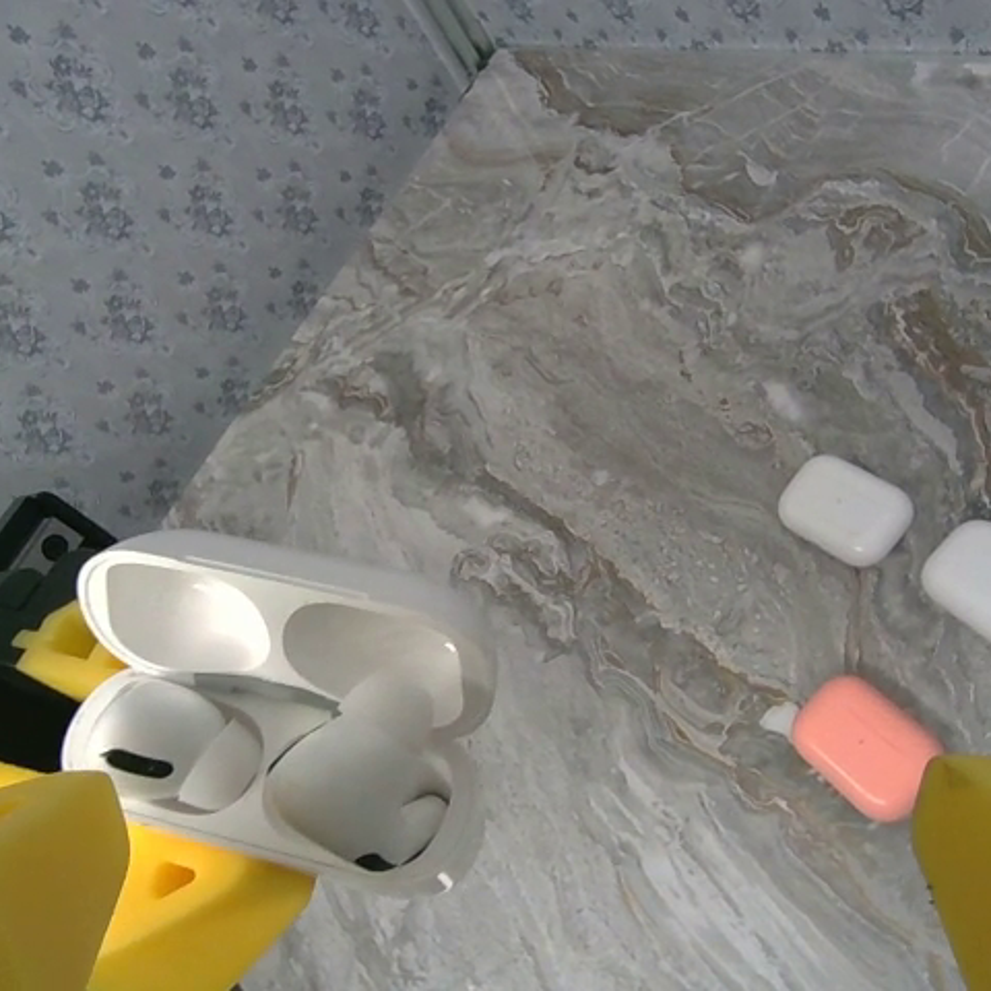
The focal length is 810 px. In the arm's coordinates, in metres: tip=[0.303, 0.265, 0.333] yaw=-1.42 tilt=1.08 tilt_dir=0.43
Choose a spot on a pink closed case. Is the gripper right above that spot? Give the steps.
Pink closed case: pixel (864, 750)
Going straight down, the gripper lands at: (865, 934)
Offset right in the image ~ 0.016 m
Offset up in the image ~ 0.068 m
Image right, in the arm's axes = (cos(yaw), sin(yaw)) = (cos(-1.42), sin(-1.42)) = (0.150, -0.989)
Image up, in the arm's axes = (-sin(yaw), cos(yaw)) = (0.989, 0.150)
Move = offset right * image right + offset up * image up = 0.016 * (0.150, -0.989) + 0.068 * (0.989, 0.150) = (0.070, -0.006) m
Target = tip + move = (0.303, 0.265) + (0.070, -0.006) = (0.373, 0.259) m
Length of the move = sqrt(0.070**2 + (-0.006)**2) = 0.070 m
Lined up (within 0.02 m)? 0.070 >= 0.02, so no
